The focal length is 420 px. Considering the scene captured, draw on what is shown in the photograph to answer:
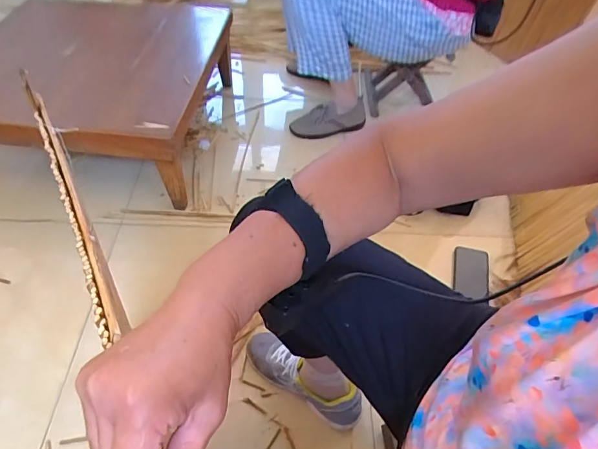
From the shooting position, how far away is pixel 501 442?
285 millimetres

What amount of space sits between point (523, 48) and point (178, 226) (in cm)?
149.7

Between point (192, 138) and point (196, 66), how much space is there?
0.307 m

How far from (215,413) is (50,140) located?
0.343m

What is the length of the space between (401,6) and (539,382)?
1247mm

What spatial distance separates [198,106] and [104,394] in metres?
1.253

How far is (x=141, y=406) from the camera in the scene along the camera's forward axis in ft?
0.623

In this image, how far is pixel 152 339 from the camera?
0.222 metres

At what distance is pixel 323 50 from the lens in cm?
122.3

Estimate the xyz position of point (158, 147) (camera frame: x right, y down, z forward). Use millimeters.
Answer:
(-311, -165, 927)

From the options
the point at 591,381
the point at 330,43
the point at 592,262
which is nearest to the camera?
the point at 591,381

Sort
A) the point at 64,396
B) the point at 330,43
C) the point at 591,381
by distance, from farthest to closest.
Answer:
the point at 330,43, the point at 64,396, the point at 591,381

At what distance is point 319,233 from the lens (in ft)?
1.009

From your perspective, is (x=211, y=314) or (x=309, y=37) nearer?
(x=211, y=314)

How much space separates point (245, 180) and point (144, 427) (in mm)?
971

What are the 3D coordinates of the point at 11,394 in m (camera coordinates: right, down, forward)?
(-0.550, 0.323, 0.745)

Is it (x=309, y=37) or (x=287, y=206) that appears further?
(x=309, y=37)

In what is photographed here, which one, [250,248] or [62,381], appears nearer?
[250,248]

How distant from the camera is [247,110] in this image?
1478 millimetres

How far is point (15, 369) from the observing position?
2.591 ft

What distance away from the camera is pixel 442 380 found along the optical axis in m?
0.428

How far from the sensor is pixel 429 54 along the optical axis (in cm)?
129.3

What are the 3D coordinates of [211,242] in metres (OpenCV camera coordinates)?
(-0.226, 0.049, 1.055)
